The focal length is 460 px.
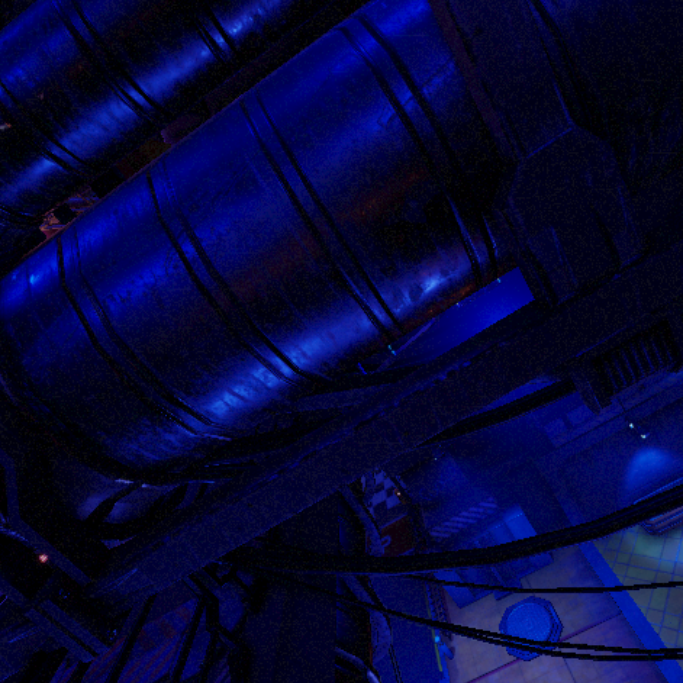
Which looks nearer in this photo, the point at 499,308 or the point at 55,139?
the point at 55,139

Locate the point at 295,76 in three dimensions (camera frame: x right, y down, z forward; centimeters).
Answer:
(-17, -103, 189)

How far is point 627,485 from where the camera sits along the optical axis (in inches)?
608

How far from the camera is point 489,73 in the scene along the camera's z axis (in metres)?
1.36

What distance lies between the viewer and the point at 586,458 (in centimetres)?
1514

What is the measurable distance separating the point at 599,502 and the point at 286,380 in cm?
1747

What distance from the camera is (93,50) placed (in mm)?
2281

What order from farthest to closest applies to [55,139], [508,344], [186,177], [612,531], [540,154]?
[612,531]
[55,139]
[186,177]
[508,344]
[540,154]

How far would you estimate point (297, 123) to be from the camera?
1.78m

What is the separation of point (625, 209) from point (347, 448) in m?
1.28

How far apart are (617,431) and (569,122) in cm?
1618

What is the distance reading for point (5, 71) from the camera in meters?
2.32

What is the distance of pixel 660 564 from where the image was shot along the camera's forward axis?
13.9 m

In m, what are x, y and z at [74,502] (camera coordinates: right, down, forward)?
(-1.20, 0.73, 2.15)

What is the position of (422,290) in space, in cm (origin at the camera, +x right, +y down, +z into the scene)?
(35, -21, 197)

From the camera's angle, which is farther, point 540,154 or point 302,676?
point 302,676

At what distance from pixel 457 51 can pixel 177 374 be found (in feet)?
5.04

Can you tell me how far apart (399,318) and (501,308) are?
1308cm

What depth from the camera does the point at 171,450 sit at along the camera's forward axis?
2228 mm

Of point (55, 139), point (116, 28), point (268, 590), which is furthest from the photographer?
point (268, 590)

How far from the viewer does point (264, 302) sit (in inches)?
73.7

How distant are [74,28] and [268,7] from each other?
87cm

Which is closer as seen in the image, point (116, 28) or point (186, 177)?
point (186, 177)
